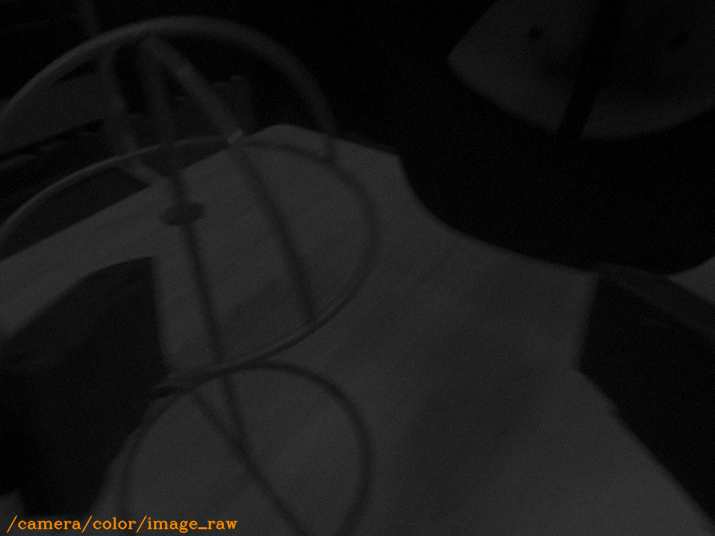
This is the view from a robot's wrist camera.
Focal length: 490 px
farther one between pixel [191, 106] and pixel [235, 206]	Pixel [191, 106].
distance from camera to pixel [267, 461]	0.31 metres.
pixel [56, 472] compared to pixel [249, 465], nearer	Pixel [56, 472].
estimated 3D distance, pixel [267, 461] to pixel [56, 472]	0.27 metres.
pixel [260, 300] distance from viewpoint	0.42 metres.
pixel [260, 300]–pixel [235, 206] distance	0.16 metres.
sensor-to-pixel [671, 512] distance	0.29 metres.
